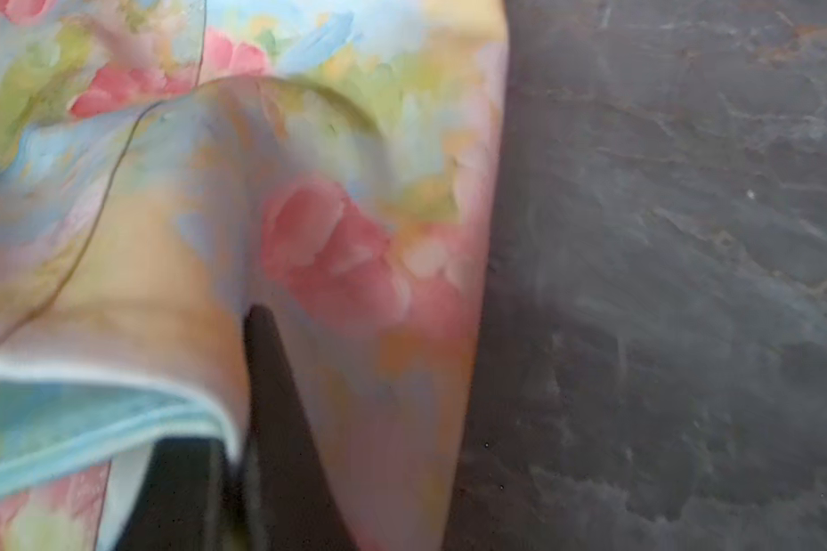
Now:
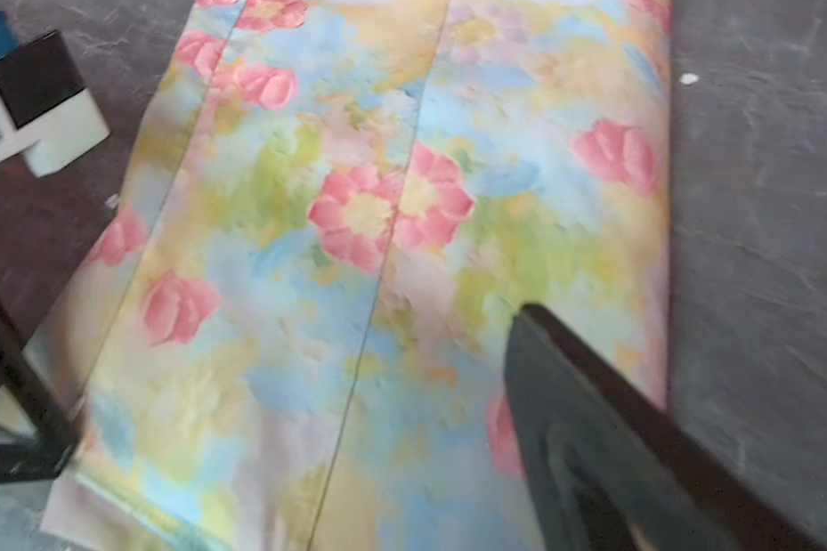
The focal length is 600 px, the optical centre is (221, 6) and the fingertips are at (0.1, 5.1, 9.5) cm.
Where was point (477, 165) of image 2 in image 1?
[285, 42]
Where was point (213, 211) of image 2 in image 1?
out of view
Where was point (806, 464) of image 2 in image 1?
[690, 347]
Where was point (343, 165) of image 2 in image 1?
[119, 64]
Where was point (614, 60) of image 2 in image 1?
out of view
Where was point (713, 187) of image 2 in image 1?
[559, 38]
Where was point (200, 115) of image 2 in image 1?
out of view
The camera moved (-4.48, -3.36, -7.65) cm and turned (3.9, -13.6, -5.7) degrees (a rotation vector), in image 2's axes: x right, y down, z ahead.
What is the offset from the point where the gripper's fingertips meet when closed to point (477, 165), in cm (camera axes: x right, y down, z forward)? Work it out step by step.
In image 1: (285, 42)
Lens distortion: small, but non-square pixels can throw off triangulation
Depth ≈ 26.3 cm
Right of the camera ≈ 11.2 cm
Down from the camera ≈ 6.5 cm
Offset = (right, down, depth) - fingertips = (11.2, 6.5, 26.3) - (0.1, 5.1, 9.5) = (11.1, 1.4, 16.8) cm
Between the fingers? no
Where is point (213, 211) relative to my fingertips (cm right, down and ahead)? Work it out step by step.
In image 1: out of view, so can't triangulate
Depth ≈ 27.6 cm
Right of the camera ≈ -0.4 cm
Down from the camera ≈ 8.8 cm
Offset = (right, down, depth) - fingertips = (-0.4, 8.8, 27.6) - (0.1, 5.1, 9.5) = (-0.5, 3.7, 18.1) cm
Between the fingers? no
